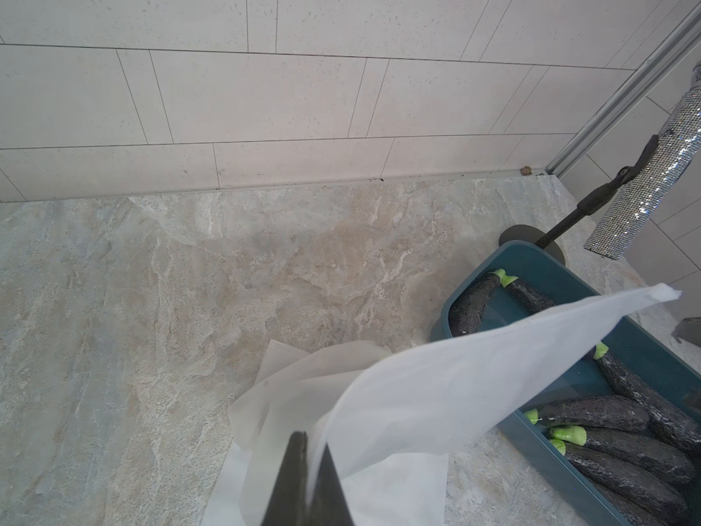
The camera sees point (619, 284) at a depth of 61 centimeters.
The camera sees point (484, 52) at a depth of 50 centimeters.
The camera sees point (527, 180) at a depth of 72 centimeters.
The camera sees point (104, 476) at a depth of 26 centimeters.
